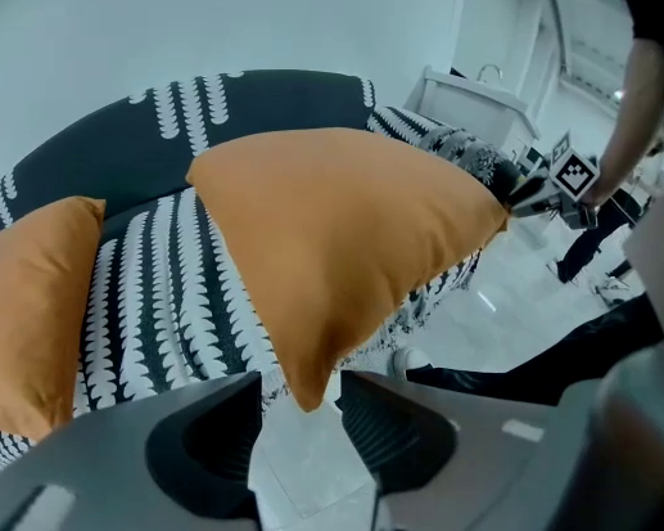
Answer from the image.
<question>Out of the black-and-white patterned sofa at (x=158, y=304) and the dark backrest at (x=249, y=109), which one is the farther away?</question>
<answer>dark backrest</answer>
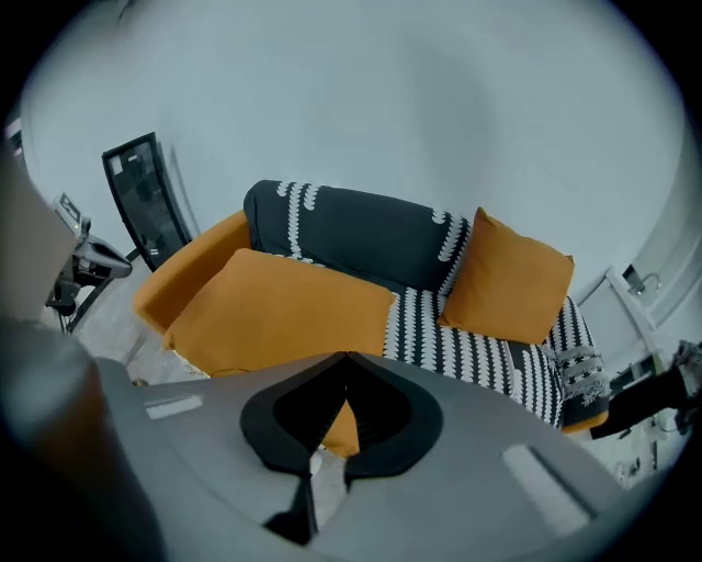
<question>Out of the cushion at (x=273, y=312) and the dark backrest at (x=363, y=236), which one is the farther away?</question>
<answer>dark backrest</answer>
